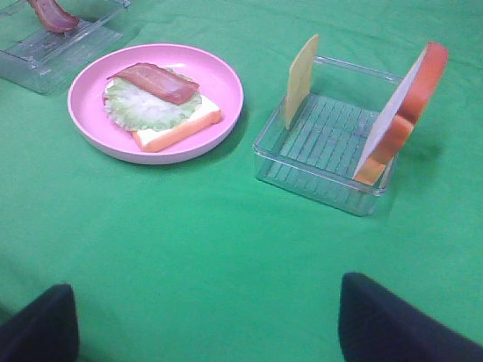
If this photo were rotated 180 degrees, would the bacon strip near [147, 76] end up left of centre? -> no
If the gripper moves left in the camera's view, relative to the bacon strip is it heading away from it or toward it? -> toward it
